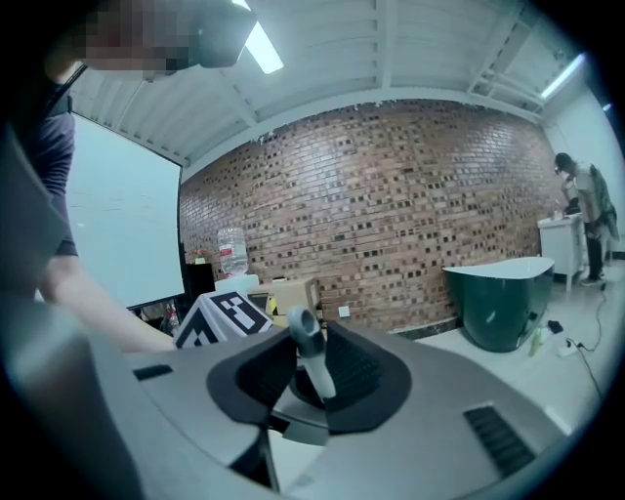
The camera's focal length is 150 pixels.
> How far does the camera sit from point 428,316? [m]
It's roughly 1.028 m from the lens.
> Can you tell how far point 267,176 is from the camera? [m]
Its depth is about 1.422 m.
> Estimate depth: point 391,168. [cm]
Close to 111.7 cm.
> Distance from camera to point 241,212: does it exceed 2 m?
nope
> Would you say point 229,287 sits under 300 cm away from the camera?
yep
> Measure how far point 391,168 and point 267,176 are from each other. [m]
About 1.209 m apart.
